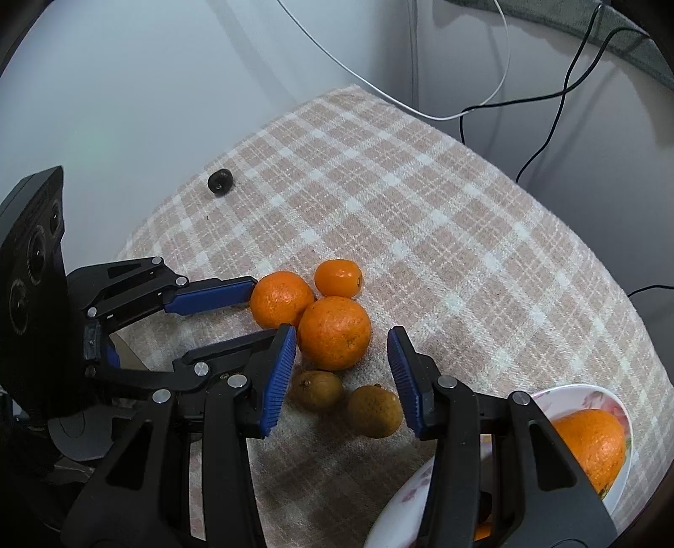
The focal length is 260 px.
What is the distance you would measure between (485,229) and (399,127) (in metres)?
0.129

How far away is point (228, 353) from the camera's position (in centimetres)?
11.4

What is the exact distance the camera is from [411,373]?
84mm

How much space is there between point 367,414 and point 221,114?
0.294 meters

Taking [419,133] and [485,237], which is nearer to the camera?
[485,237]

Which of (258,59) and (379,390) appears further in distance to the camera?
(258,59)

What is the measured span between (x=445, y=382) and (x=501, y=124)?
0.363m

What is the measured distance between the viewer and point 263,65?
20.6cm

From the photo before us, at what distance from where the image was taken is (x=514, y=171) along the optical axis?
0.997ft

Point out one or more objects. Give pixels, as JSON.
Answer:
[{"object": "large orange", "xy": [594, 443]}, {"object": "white flowered plate", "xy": [590, 396]}]

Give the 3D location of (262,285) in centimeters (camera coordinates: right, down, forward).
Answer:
(-4.3, 1.1, 14.2)

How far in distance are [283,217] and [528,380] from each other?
0.204 metres

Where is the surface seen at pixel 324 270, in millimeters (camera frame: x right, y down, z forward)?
(-8, 2, 150)

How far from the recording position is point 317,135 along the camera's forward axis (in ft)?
0.759

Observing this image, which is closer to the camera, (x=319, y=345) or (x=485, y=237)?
(x=319, y=345)

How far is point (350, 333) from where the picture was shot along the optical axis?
4.86 inches

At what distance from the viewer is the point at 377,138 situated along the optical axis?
0.707ft

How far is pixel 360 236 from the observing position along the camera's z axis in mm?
175
